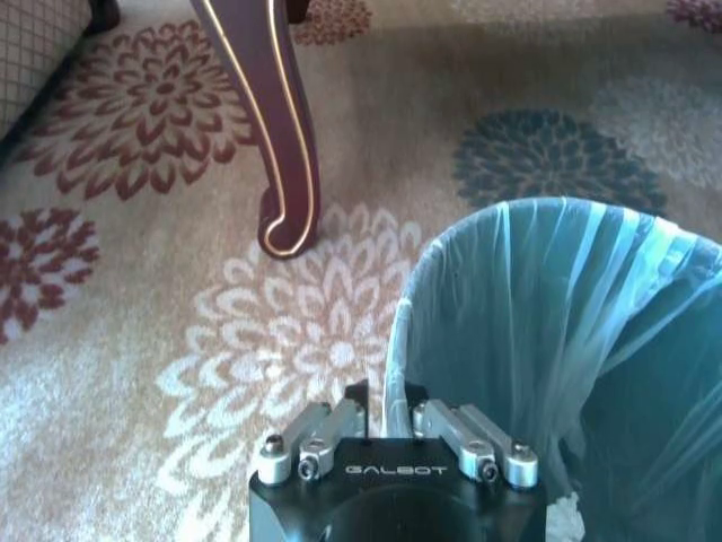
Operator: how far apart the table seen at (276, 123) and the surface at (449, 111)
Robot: 47.9 centimeters
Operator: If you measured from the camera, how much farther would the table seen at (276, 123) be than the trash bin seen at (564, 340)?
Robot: 21.0 centimeters
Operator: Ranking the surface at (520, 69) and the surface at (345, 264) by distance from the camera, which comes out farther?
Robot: The surface at (520, 69)
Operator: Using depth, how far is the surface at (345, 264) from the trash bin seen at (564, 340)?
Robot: 37.3 centimeters
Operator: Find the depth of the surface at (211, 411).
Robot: 45.3 centimeters
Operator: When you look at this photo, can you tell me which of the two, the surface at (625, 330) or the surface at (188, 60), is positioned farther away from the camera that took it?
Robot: The surface at (188, 60)
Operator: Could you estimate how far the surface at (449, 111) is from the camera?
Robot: 81.3 centimeters
